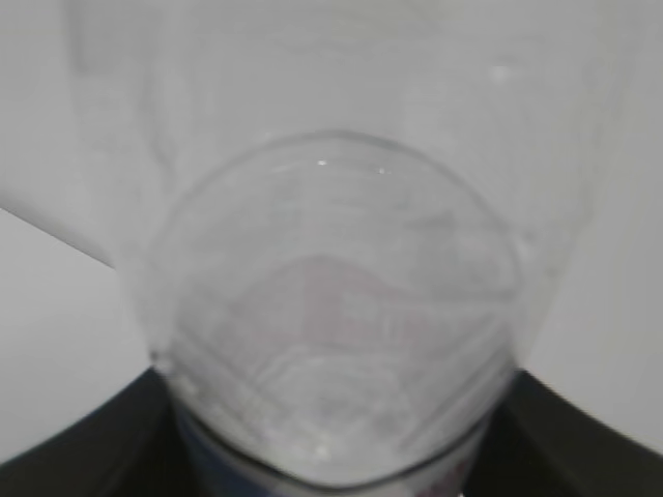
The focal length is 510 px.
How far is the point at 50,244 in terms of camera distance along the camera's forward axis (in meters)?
0.543

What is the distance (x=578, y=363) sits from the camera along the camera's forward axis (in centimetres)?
36.7

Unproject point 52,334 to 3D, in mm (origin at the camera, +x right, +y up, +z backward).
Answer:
(-246, -92, -448)

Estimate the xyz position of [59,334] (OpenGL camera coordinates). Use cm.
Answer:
(-24.1, -9.2, -45.0)

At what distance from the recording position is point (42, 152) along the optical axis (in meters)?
0.458

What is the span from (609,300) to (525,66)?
16.4 centimetres

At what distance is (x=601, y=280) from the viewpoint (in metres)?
0.338

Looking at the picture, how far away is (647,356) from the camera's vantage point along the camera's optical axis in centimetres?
34.5

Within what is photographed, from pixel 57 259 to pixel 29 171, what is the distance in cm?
10.0

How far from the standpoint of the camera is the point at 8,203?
1.659 ft

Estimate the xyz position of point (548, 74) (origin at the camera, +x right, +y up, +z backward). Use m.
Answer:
(0.137, 0.100, -0.327)

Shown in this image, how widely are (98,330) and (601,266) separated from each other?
414 millimetres

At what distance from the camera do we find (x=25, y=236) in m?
0.543

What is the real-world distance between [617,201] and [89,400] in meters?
0.407

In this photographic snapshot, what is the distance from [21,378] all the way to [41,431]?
5.6 centimetres

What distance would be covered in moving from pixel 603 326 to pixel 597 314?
1.0 centimetres

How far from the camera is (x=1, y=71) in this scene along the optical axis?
43.4cm

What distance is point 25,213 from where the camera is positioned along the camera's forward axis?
0.504m
